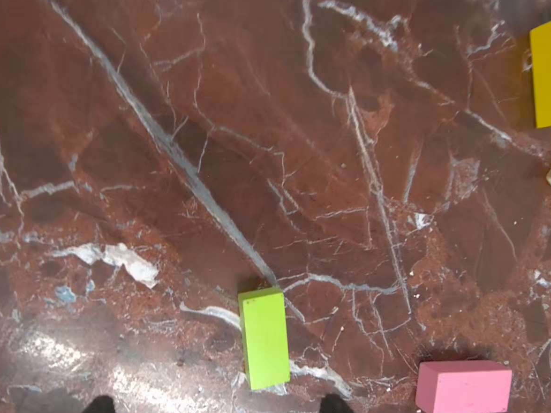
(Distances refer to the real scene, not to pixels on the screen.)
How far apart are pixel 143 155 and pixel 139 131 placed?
0.012m

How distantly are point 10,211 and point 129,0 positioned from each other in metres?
0.117

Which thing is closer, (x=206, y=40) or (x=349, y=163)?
(x=206, y=40)

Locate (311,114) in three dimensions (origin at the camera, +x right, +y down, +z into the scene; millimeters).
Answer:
(19, -49, 197)

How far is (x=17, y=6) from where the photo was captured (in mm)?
138

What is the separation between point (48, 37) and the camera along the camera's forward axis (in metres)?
0.143

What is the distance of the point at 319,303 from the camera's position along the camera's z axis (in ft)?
0.656

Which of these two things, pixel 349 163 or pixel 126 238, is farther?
pixel 349 163

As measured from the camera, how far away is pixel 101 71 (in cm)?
15.3

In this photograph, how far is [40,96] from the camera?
14.2cm

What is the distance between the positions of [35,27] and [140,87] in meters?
0.054

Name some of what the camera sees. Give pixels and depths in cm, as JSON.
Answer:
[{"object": "lime block", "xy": [264, 337], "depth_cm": 17.4}]

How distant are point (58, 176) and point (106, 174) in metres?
0.024

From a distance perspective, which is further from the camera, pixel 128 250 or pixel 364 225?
pixel 364 225

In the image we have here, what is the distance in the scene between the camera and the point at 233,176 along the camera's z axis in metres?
0.179

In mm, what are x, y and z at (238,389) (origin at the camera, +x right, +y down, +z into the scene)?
(-23, 103, 182)

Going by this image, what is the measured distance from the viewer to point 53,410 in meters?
0.143

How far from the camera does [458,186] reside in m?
0.237
